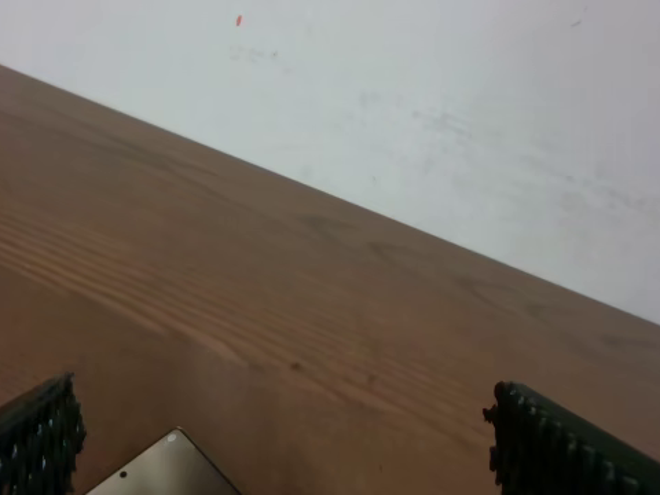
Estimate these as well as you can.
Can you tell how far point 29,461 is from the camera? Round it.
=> 8cm.
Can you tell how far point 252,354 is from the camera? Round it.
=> 33cm.
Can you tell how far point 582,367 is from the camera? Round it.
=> 49cm.
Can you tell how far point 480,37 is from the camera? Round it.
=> 52cm.
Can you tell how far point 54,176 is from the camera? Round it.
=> 42cm.
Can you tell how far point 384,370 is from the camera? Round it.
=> 37cm.
